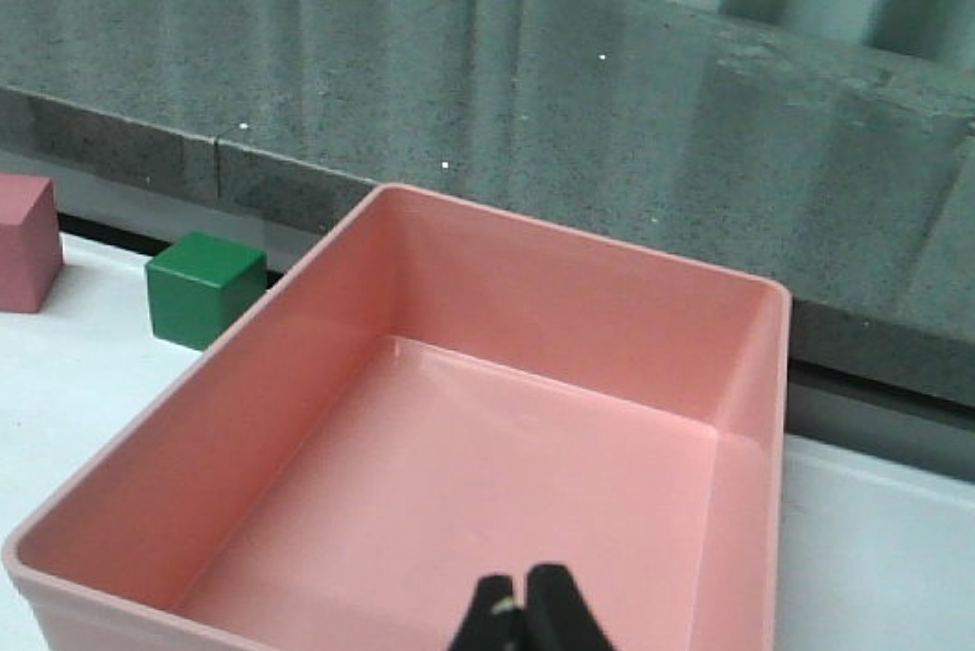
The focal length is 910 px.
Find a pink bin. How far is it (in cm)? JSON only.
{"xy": [476, 390], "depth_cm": 53.8}
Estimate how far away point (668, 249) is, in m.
0.530
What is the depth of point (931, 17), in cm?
100.0
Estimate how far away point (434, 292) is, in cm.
54.4
